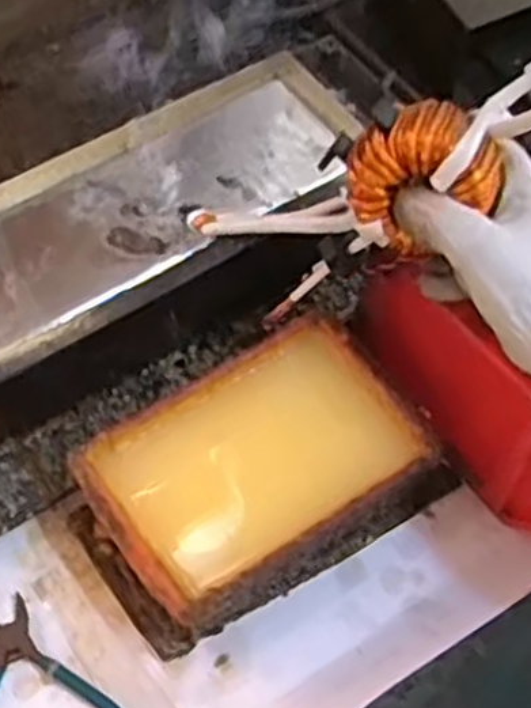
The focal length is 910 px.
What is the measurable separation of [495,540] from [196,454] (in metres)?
0.207

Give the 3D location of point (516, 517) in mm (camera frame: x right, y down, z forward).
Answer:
(166, 108, 594)

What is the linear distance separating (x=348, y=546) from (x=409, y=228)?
0.204 metres

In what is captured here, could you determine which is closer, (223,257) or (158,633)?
(158,633)

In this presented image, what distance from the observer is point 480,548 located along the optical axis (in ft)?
1.936

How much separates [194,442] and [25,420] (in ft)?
0.385

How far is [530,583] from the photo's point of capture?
56.6 cm

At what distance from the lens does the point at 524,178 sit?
0.531 metres

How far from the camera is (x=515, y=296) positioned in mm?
498

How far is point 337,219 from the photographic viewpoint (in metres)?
0.571

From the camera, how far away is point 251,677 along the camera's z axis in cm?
53.9

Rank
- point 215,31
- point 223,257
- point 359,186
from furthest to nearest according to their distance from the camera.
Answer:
1. point 215,31
2. point 223,257
3. point 359,186

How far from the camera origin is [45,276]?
60.4cm

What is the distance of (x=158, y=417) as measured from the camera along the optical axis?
22.51 inches

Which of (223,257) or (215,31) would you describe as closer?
(223,257)

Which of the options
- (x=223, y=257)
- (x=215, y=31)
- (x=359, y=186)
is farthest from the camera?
(x=215, y=31)

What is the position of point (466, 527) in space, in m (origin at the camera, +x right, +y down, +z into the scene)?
(0.135, 0.117, 0.601)

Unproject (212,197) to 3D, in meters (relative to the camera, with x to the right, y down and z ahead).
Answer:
(-0.037, -0.105, 0.651)

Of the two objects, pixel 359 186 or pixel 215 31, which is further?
pixel 215 31

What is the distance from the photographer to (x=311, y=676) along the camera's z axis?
1.758 feet

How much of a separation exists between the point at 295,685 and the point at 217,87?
1.421ft

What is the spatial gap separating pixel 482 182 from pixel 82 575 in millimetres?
339

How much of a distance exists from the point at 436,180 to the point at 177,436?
0.215m
